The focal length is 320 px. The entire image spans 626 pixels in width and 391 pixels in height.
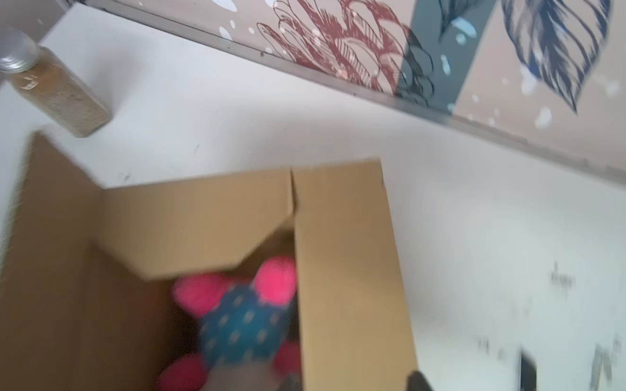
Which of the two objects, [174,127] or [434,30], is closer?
[434,30]

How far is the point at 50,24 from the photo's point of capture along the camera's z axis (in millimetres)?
593

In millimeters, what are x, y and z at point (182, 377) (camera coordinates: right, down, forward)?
(-104, 140, 273)

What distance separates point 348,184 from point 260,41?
1.229ft

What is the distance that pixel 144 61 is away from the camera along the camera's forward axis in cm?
50.6

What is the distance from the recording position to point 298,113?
1.483ft

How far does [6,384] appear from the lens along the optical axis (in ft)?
0.521

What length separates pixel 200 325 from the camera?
29.4cm

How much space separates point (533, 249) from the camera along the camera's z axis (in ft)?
1.153

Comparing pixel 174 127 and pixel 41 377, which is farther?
pixel 174 127

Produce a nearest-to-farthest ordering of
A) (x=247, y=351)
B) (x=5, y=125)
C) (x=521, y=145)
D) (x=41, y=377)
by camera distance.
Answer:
(x=41, y=377), (x=247, y=351), (x=521, y=145), (x=5, y=125)

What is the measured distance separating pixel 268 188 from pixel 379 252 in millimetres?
84

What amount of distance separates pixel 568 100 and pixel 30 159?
498 mm

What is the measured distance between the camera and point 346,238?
0.678 ft

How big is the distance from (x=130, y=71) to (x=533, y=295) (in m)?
0.602

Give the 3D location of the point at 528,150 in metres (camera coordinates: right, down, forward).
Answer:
(0.299, -0.059, 0.409)

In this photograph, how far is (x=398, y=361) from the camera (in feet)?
0.575

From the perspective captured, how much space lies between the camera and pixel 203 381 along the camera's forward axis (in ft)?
0.893

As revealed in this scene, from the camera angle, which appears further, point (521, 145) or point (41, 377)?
point (521, 145)

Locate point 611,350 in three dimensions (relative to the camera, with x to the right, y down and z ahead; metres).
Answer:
(0.326, 0.159, 0.304)

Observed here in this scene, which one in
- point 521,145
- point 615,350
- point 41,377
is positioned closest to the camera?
point 41,377

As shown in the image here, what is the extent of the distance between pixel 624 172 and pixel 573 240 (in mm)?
149

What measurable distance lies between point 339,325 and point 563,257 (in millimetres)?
326
